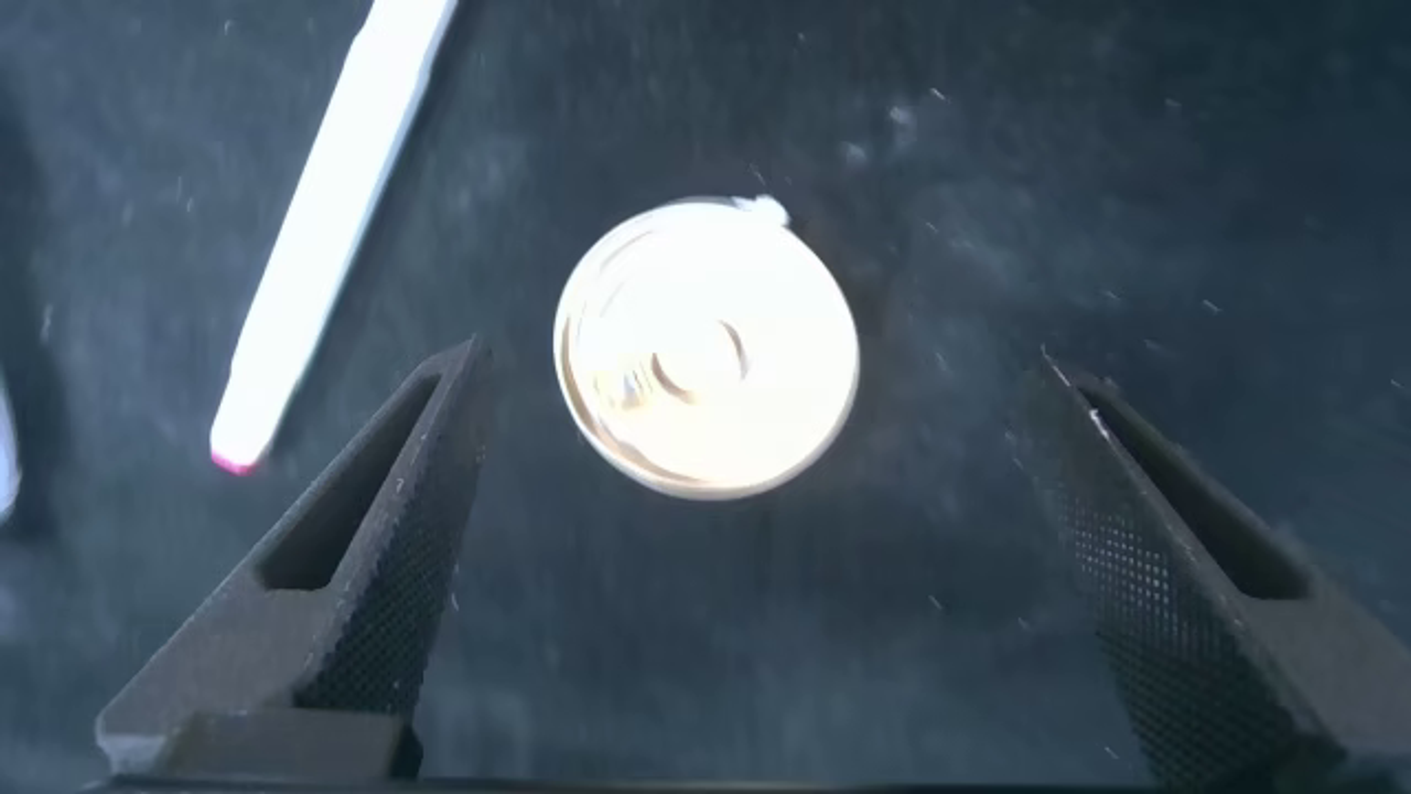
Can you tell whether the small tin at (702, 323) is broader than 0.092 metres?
Nope.
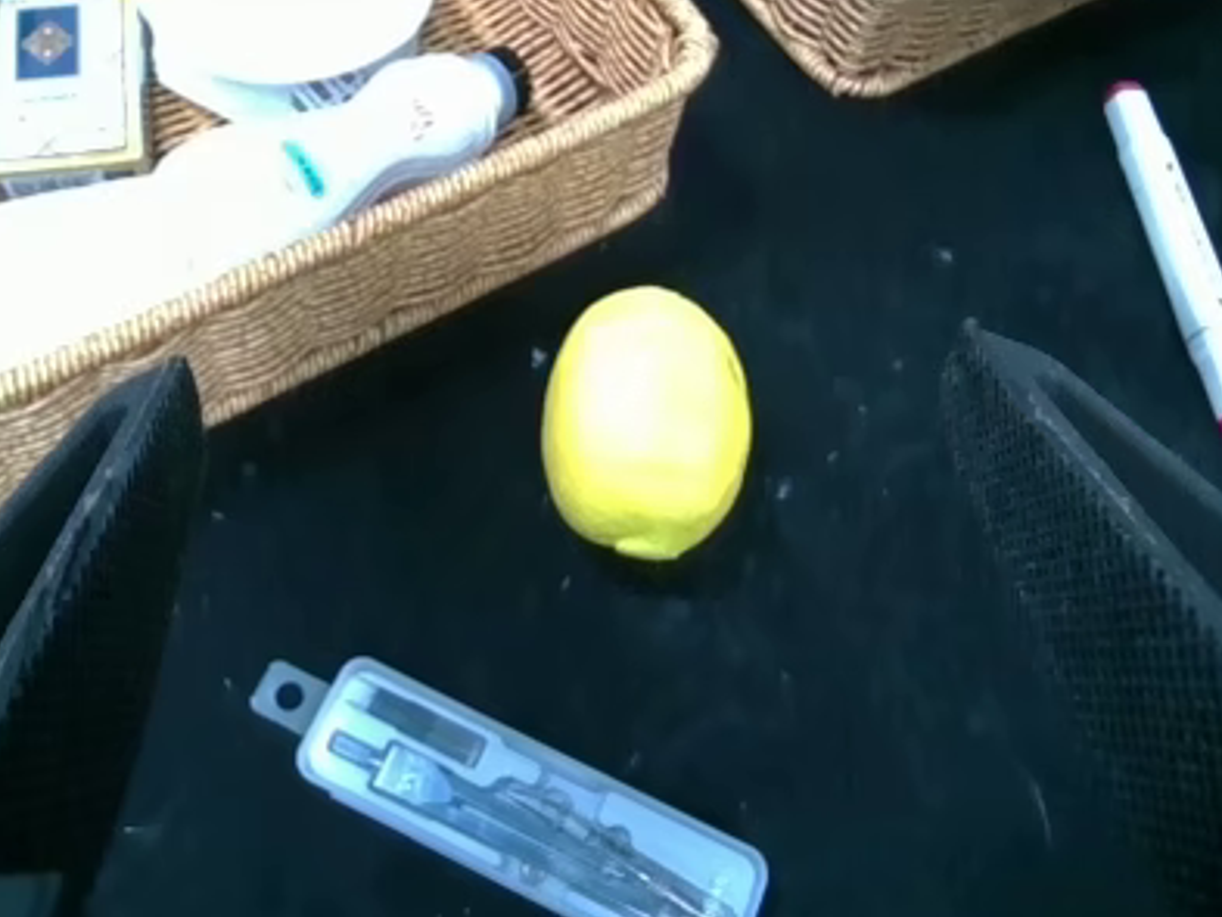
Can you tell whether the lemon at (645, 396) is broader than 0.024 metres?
Yep.
